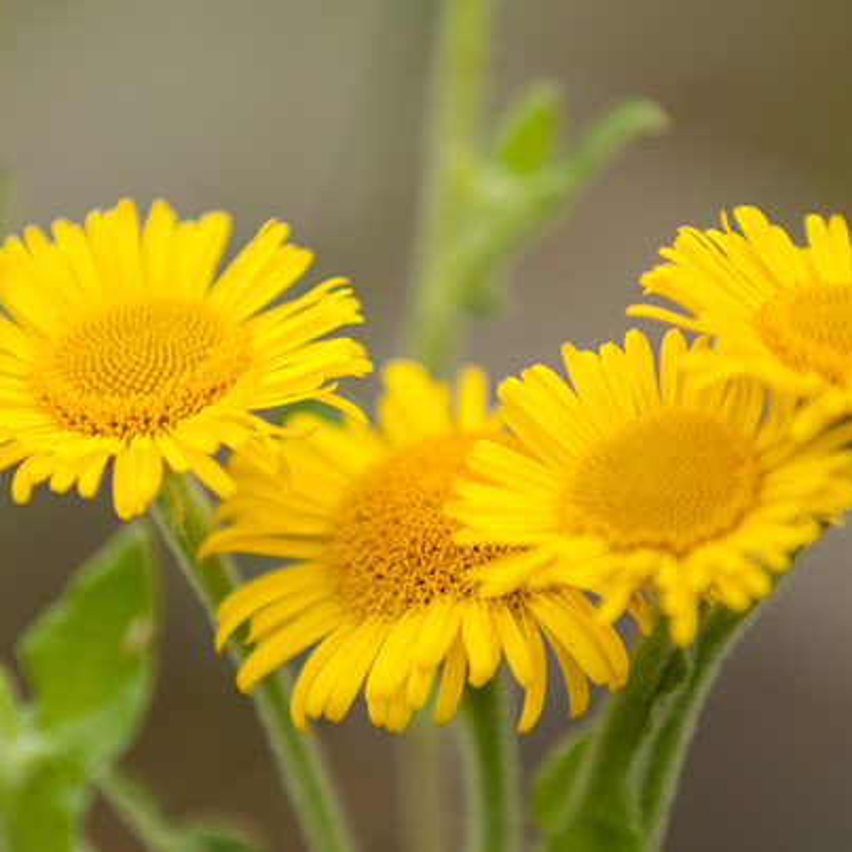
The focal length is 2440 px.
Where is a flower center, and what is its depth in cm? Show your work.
Location: (138, 366)
Opposite edges: (32, 394), (246, 341)
Apparent size = √((246 − 32)² + (394 − 341)²) = 220 px
Physical size ≈ 1.2 cm
Distance from the camera = focal length × physical size / apparent size = 2440 × 1.2 / 220 = 13.3 cm
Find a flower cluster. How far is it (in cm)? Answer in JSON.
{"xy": [523, 474], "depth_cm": 12.4}
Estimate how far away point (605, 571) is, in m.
0.118
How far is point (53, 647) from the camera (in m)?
0.144
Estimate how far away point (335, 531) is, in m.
0.133
